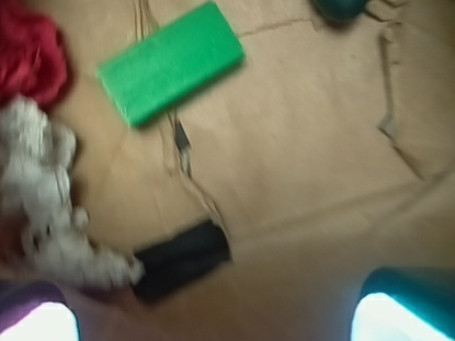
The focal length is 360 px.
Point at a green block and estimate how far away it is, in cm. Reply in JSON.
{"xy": [156, 72], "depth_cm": 15.5}
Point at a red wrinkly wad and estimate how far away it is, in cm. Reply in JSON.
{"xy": [2, 53], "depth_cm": 14.2}
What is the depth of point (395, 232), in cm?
16.8
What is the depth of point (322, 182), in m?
0.170
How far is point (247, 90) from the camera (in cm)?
17.0
